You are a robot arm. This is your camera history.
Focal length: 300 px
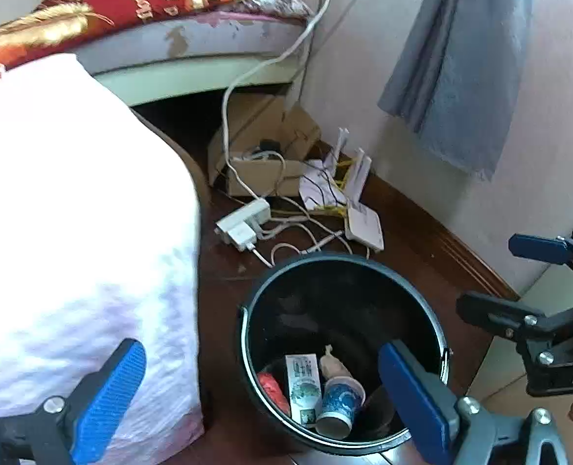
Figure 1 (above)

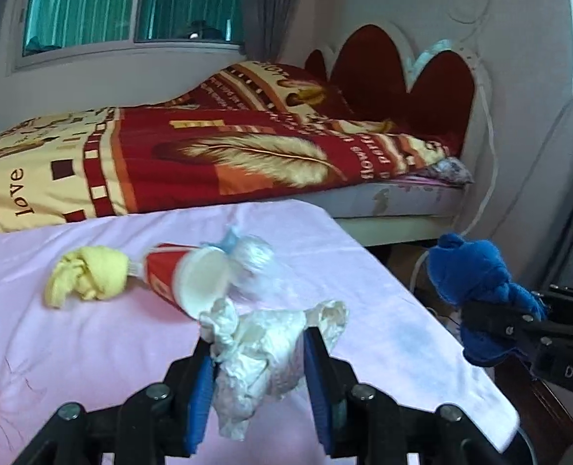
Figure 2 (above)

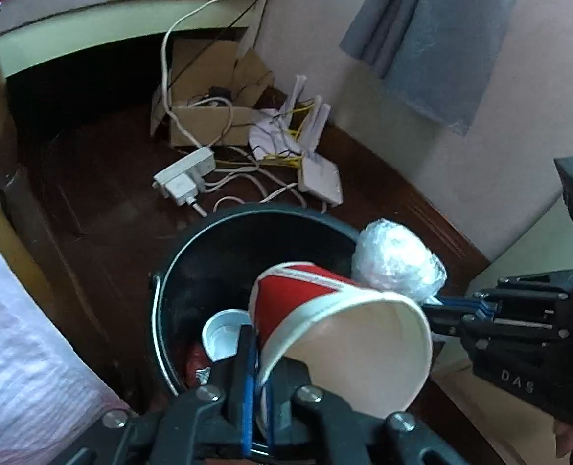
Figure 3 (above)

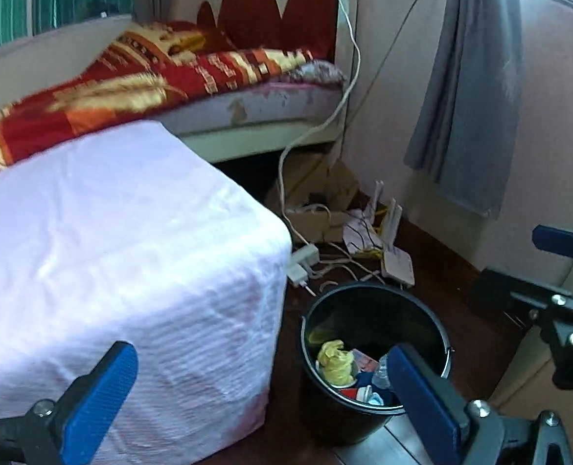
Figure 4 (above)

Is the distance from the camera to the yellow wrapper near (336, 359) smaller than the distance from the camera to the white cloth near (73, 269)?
no

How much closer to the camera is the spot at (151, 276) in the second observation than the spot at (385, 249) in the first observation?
49.3 centimetres

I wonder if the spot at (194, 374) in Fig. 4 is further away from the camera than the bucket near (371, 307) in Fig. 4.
no

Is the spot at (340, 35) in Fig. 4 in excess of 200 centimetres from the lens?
no

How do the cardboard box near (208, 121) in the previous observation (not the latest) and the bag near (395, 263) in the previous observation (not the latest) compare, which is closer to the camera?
the bag

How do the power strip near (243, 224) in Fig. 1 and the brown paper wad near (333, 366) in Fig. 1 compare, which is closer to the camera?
the brown paper wad

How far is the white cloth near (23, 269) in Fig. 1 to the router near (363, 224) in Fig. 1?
about 74.9 centimetres

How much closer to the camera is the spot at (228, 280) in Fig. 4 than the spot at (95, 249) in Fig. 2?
5.3 centimetres

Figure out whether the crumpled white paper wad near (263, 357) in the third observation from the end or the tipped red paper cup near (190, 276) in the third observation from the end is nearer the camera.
the crumpled white paper wad

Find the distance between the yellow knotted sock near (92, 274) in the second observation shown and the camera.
about 26.2 centimetres

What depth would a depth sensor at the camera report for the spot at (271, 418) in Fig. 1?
about 21.7 centimetres

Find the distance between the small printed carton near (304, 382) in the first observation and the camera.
about 44.0 centimetres

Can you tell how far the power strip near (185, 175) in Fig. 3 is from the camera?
about 56.1 centimetres

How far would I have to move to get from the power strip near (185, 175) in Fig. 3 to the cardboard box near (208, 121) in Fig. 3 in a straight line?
about 17.7 centimetres

